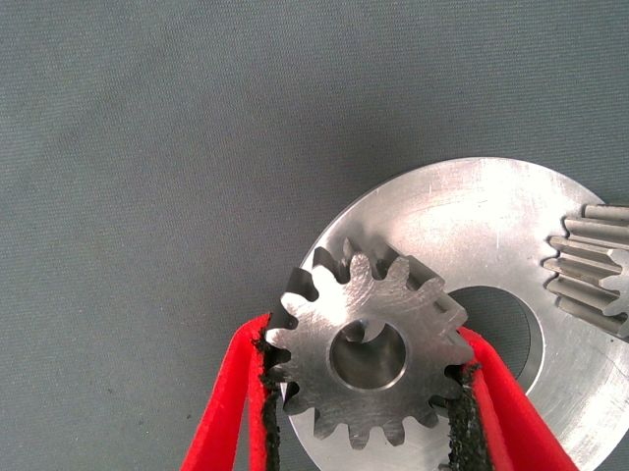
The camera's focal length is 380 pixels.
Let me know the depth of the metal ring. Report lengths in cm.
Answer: Maybe 12.2 centimeters.
